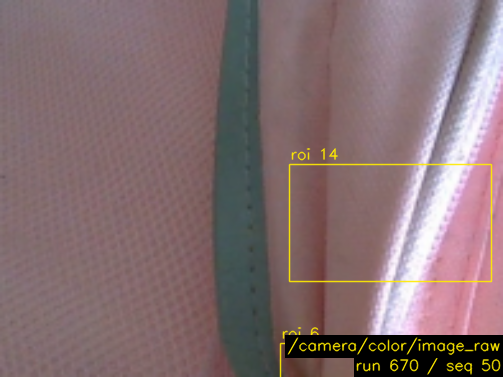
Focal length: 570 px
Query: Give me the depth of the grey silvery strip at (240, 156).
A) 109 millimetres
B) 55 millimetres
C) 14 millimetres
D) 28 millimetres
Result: A)
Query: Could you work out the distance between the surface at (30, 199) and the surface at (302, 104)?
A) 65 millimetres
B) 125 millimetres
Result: A)
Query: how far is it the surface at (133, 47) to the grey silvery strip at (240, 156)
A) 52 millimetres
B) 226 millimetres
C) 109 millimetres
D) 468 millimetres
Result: A)
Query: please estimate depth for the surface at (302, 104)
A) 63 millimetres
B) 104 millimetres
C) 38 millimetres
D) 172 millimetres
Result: B)
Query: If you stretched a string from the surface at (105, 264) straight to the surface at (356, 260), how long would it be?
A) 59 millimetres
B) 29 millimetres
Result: A)
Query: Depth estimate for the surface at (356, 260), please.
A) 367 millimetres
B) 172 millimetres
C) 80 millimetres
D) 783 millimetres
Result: C)
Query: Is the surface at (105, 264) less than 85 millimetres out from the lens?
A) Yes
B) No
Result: B)
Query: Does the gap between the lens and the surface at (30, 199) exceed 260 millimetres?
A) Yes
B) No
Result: B)
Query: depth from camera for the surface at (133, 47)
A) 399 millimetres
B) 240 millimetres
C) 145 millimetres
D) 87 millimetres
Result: C)
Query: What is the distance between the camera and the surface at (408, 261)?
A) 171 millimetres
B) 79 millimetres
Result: B)
